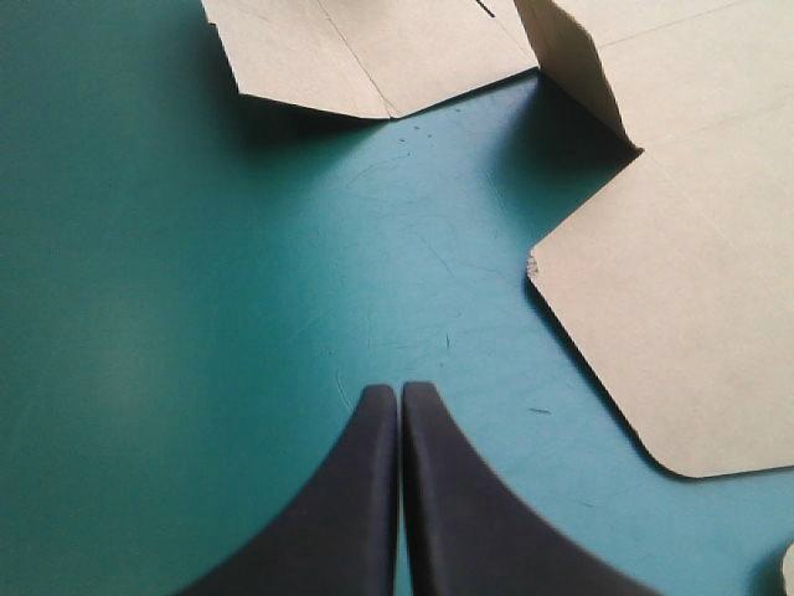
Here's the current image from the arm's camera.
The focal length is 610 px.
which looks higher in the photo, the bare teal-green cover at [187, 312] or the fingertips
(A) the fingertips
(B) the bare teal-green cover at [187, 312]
(B) the bare teal-green cover at [187, 312]

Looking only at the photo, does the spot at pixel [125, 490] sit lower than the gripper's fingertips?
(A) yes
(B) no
(A) yes

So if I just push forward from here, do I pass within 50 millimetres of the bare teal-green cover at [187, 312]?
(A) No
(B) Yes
(A) No

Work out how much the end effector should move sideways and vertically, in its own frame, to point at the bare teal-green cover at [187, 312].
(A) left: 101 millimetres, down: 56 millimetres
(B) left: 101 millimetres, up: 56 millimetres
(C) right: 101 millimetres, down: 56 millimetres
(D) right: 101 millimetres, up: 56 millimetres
(A) left: 101 millimetres, down: 56 millimetres

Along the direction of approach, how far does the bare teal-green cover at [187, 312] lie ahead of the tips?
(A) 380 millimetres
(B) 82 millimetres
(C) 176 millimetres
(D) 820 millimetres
(C) 176 millimetres

